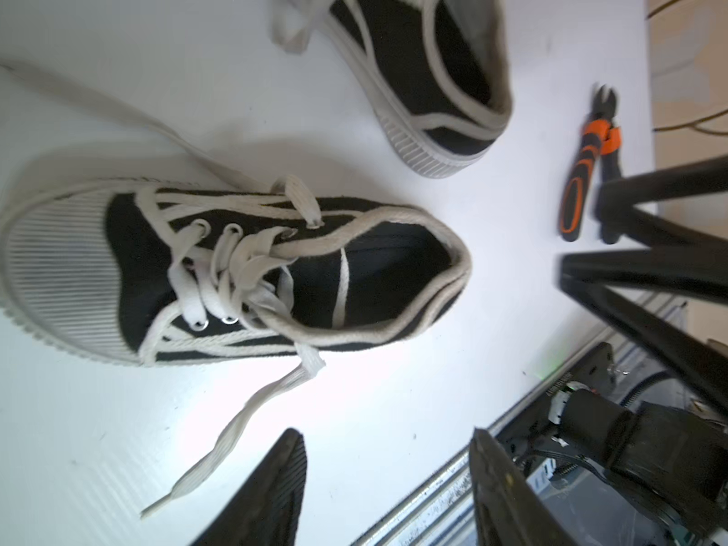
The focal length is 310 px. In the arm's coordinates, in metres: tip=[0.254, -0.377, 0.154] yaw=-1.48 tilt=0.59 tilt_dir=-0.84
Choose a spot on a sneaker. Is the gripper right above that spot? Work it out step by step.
Sneaker: pixel (423, 52)
Going straight down, the gripper lands at: (315, 352)
Offset right in the image ≈ 0.052 m
Offset up in the image ≈ 0.145 m
Image right, in the arm's axes = (cos(yaw), sin(yaw)) = (cos(-1.48), sin(-1.48)) = (0.091, -0.996)
Image up, in the arm's axes = (-sin(yaw), cos(yaw)) = (0.996, 0.091)
Move = offset right · image right + offset up · image up = 0.052 · (0.091, -0.996) + 0.145 · (0.996, 0.091) = (0.149, -0.039) m
New position = tip + move = (0.254, -0.377) + (0.149, -0.039) = (0.403, -0.416) m
Length of the move = √(0.149² + (-0.039)²) = 0.154 m
Lined up (within 0.02 m)? 0.154 ≥ 0.02, so no
